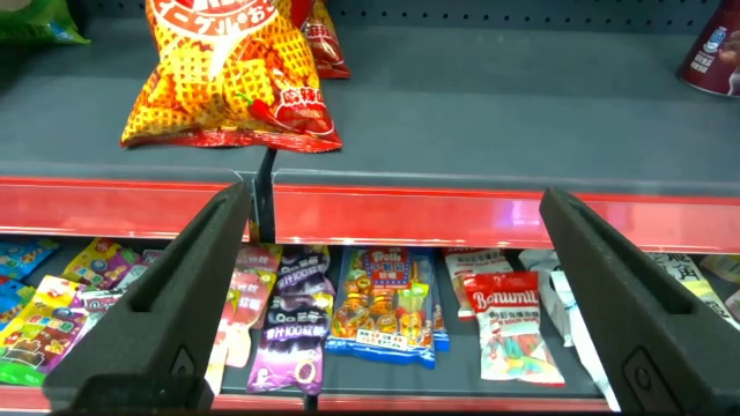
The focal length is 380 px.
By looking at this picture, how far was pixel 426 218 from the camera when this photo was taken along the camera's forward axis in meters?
0.218

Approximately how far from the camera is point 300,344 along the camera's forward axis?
1.574 ft

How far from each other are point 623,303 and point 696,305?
1.2cm

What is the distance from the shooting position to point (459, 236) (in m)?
0.221

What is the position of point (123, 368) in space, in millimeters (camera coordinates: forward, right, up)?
(64, -42, -25)

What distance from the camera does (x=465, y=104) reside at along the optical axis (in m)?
0.281

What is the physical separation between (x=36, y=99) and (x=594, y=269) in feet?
1.184

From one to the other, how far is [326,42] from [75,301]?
49.1 cm

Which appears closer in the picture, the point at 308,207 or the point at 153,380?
the point at 153,380

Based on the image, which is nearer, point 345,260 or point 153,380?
point 153,380

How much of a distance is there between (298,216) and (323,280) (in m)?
0.335

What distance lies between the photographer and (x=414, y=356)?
0.466 metres

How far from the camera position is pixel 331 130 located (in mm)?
234

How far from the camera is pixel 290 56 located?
8.74 inches

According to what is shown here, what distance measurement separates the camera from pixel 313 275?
54.8cm

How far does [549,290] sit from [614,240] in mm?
464

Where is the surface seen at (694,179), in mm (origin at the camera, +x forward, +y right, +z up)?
(225, 189, 23)

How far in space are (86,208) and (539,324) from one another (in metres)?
0.510

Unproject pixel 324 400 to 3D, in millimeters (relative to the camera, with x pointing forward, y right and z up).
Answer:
(454, -55, -216)

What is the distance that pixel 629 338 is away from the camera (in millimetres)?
82

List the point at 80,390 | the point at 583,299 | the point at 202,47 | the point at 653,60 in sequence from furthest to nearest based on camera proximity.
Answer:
the point at 653,60, the point at 202,47, the point at 583,299, the point at 80,390

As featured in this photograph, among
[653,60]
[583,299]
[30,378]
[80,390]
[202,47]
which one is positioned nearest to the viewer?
[80,390]

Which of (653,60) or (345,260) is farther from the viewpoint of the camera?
(345,260)
